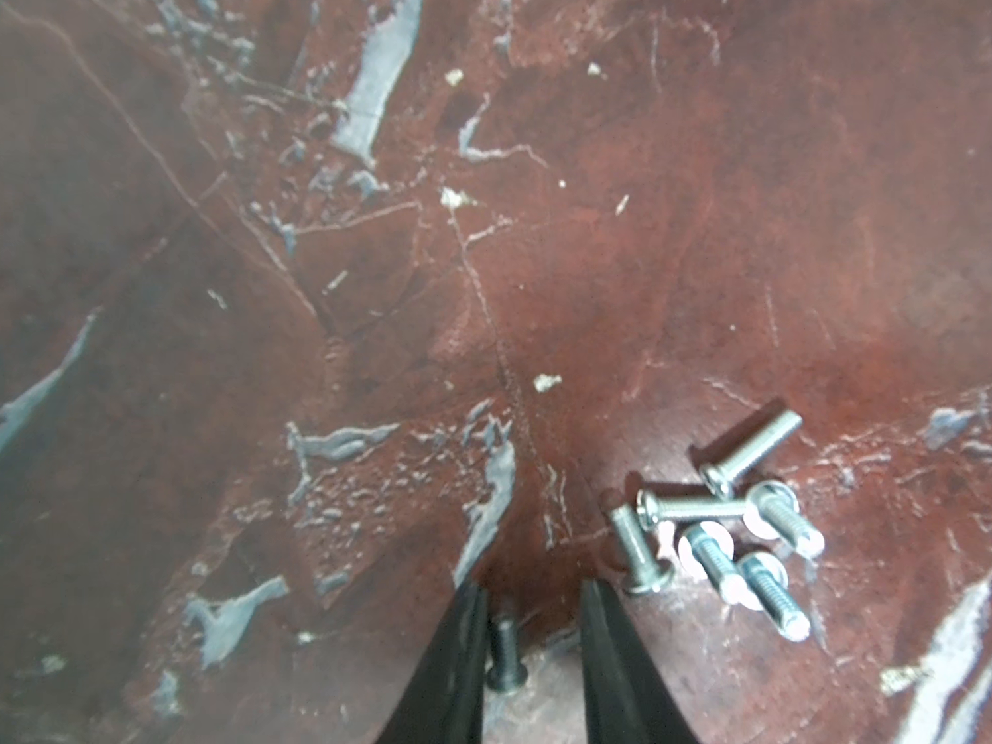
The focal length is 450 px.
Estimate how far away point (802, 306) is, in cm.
9.3
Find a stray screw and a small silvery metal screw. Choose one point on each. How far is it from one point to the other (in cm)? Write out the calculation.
Stray screw: pixel (505, 678), depth ≈ 9.9 cm
Small silvery metal screw: pixel (762, 567), depth ≈ 9.5 cm
Difference in the image plane ≈ 6.0 cm
Depth difference = 9.9 - 9.5 = 0.4 cm
Straight-line distance = sqrt(difference in the image plane^2 + depth difference^2) = sqrt(6.0^2 + 0.4^2) = 6.0 cm
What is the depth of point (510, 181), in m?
0.09
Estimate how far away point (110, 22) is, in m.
0.09
